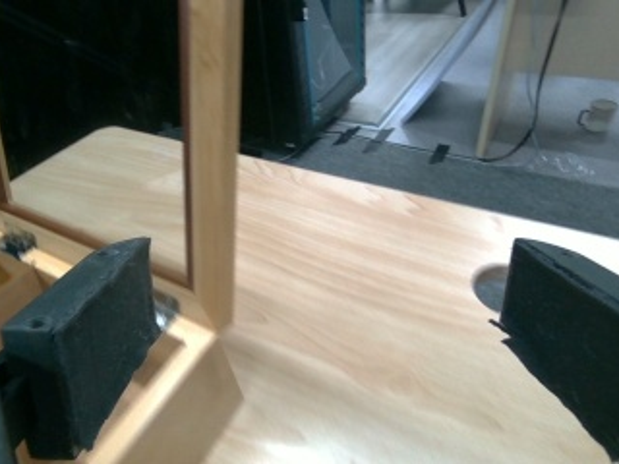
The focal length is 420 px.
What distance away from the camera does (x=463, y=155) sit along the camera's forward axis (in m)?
1.602

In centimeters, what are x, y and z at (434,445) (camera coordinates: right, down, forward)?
(7.0, 12.0, 23.7)

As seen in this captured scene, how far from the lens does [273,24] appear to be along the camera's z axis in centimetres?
129.0

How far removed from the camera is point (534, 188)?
1421 millimetres

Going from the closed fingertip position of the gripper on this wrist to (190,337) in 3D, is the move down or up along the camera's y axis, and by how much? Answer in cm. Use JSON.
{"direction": "down", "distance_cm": 4.8}

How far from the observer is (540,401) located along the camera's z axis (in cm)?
25.1

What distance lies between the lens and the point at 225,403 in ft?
0.810

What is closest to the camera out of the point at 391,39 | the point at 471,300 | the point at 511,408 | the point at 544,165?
the point at 511,408

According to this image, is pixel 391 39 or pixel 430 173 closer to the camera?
pixel 430 173

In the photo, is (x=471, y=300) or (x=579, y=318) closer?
(x=579, y=318)

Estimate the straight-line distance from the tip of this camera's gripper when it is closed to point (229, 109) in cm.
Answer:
10.2

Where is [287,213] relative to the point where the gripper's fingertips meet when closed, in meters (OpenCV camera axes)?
(-0.026, -0.024, 0.292)

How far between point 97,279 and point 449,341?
25.8cm

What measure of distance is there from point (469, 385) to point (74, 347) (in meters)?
0.251

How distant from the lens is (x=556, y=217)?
4.299 feet

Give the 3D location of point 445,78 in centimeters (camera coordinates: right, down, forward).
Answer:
(67.5, -76.5, 211.0)

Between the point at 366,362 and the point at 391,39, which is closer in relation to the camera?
the point at 366,362

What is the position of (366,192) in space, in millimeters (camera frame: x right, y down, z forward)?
(56, -39, 417)

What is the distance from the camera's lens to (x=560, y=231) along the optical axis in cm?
35.2

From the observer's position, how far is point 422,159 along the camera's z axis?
1616mm

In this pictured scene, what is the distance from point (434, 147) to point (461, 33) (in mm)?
1233

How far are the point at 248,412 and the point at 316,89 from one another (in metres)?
1.528

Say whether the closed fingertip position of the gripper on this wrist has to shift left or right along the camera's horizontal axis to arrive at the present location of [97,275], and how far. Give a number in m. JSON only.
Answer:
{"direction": "left", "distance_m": 0.043}

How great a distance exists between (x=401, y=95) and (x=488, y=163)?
654 mm

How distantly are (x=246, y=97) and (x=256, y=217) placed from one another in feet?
3.622

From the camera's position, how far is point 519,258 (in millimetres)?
89

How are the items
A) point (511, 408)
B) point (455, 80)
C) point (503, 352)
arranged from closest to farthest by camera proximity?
point (511, 408) < point (503, 352) < point (455, 80)
